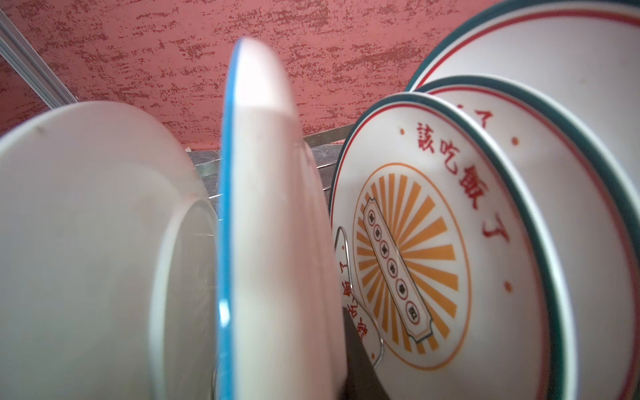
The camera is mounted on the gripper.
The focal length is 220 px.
sensor-to-spot at pixel (488, 103) distance = 95mm
sensor-to-spot at pixel (400, 263) distance = 136mm
the spot at pixel (399, 45) depth estimate = 324mm
nearer to lens (the spot at pixel (139, 76) / the spot at pixel (570, 138)) = the spot at pixel (570, 138)
